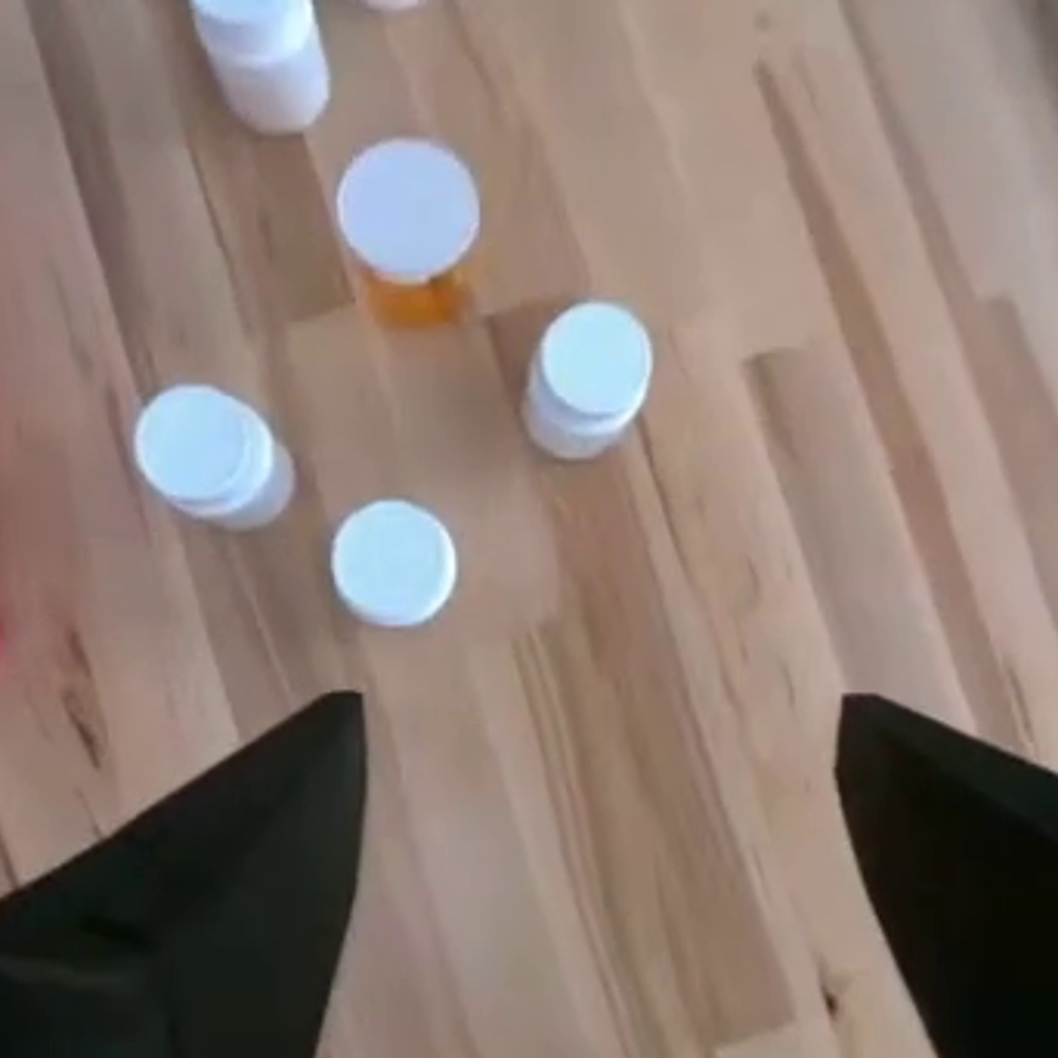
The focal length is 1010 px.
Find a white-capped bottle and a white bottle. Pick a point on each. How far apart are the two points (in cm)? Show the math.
White-capped bottle: pixel (598, 354), depth ~ 31.4 cm
White bottle: pixel (273, 78), depth ~ 34.7 cm
Difference in the image plane ~ 15.1 cm
Depth difference = 34.7 - 31.4 = 3.3 cm
Straight-line distance = sqrt(difference in the image plane**2 + depth difference**2) = sqrt(15.1**2 + 3.3**2) = 15.5 cm
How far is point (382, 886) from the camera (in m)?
0.366
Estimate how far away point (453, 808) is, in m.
0.370
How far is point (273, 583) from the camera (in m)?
0.372
